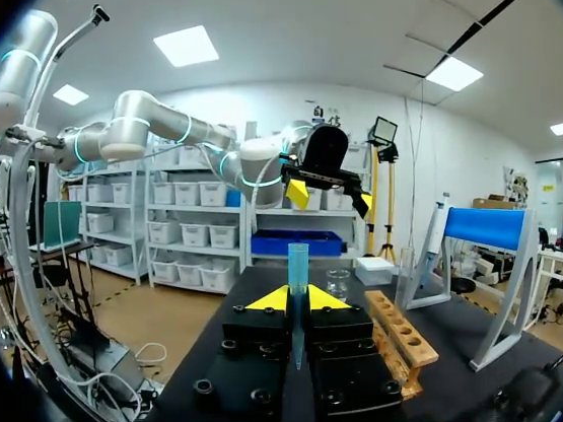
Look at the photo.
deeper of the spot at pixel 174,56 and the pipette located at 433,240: The spot at pixel 174,56
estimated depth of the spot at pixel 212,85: 2.52 meters
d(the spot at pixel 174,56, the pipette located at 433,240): 2.72 meters
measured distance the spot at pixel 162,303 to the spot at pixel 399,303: 2.18 meters
